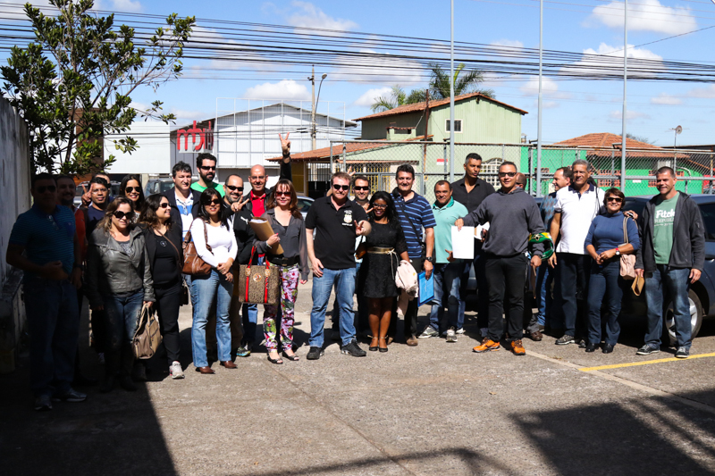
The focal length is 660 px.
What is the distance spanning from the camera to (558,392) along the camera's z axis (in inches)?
234

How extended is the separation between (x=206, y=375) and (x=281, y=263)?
1.37 m

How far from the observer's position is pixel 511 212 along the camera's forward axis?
24.1ft

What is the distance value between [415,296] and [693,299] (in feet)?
10.7

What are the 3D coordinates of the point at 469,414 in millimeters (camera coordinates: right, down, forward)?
(906, 1429, 5336)

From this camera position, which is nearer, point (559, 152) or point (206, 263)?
point (206, 263)

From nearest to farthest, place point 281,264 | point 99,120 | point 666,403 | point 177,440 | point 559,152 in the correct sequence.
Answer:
point 177,440 < point 666,403 < point 281,264 < point 99,120 < point 559,152

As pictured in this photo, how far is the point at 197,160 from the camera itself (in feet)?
24.9

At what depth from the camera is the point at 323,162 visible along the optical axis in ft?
108

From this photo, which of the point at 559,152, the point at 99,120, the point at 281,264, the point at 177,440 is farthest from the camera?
the point at 559,152

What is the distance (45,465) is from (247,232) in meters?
3.15

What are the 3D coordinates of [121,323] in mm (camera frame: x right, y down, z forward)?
(-2150, 780, 6012)

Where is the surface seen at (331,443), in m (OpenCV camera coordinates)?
(-0.19, 1.47, 4.72)

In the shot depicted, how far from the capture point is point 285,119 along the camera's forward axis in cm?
5378

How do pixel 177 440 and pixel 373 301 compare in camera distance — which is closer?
pixel 177 440

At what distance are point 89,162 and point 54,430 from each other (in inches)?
205

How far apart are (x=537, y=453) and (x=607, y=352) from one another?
3.28 meters

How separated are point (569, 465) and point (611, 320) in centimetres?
348

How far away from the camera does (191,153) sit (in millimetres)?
52688

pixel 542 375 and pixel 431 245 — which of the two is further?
pixel 431 245

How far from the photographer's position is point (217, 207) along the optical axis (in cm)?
646

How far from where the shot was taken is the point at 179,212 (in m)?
6.91

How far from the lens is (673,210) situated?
7.14 m
